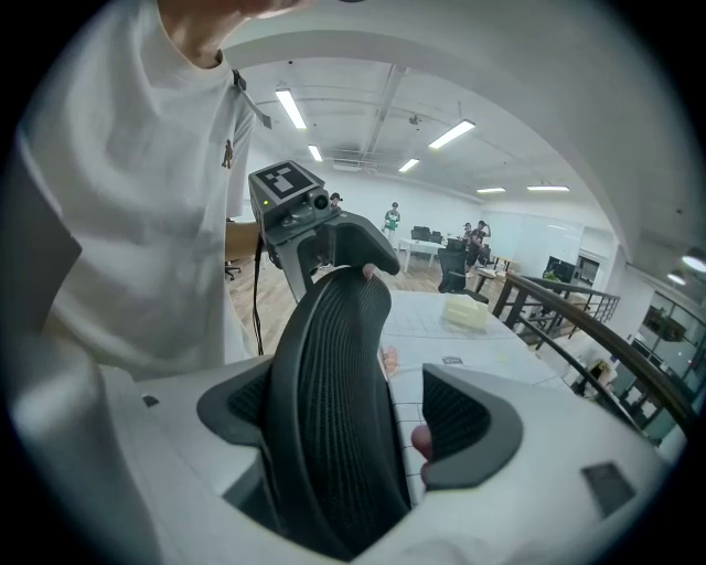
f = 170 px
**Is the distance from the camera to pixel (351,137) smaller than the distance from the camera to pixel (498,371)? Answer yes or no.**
No.

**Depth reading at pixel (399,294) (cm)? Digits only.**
102.3

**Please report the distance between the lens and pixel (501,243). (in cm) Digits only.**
439.0

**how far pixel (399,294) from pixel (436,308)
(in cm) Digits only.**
23.7

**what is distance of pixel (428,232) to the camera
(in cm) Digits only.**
539.3

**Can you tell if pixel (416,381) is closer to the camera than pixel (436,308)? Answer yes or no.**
Yes.

